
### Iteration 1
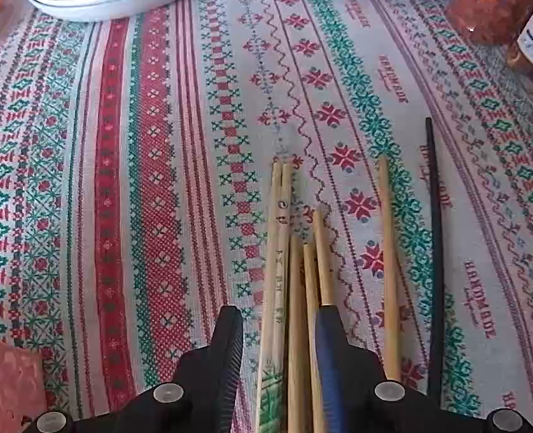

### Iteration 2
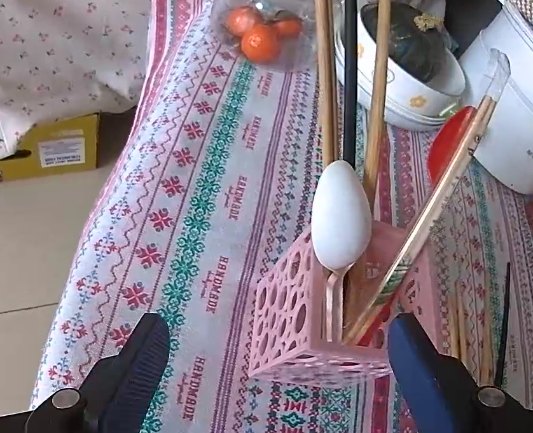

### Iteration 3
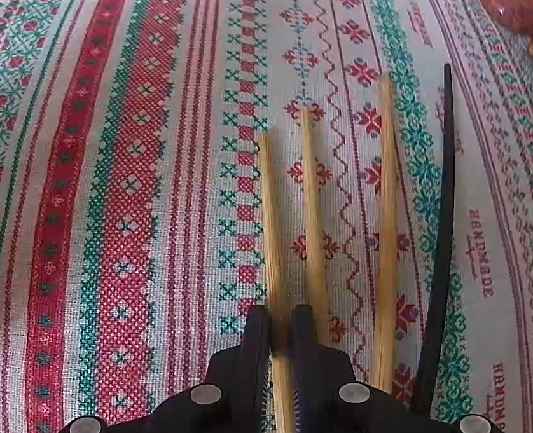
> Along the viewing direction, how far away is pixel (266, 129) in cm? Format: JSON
{"result_cm": 15.4}
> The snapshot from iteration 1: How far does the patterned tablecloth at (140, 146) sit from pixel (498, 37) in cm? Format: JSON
{"result_cm": 27.0}
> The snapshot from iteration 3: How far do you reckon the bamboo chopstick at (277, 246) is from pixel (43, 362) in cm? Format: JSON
{"result_cm": 9.0}
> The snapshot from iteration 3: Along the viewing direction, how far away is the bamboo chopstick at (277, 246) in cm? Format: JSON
{"result_cm": 13.5}
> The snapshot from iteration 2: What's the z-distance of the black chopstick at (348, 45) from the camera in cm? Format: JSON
{"result_cm": 14.1}
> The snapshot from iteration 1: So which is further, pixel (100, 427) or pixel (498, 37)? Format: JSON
{"result": "pixel (498, 37)"}
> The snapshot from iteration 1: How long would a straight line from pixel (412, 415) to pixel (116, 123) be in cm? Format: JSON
{"result_cm": 20.5}
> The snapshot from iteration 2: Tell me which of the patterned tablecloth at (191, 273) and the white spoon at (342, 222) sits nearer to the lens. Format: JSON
{"result": "white spoon"}
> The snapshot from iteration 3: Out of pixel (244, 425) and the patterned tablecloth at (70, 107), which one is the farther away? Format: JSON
{"result": "patterned tablecloth at (70, 107)"}
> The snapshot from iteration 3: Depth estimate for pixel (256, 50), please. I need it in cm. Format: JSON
{"result_cm": 16.7}
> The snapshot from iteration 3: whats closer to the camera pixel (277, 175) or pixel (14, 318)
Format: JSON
{"result": "pixel (14, 318)"}
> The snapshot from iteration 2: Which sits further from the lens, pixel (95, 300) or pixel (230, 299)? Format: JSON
{"result": "pixel (230, 299)"}
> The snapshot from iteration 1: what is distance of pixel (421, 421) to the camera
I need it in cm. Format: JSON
{"result_cm": 6.5}
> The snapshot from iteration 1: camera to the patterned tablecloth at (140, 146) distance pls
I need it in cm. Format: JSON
{"result_cm": 20.2}
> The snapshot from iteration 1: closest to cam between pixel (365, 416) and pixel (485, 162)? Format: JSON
{"result": "pixel (365, 416)"}
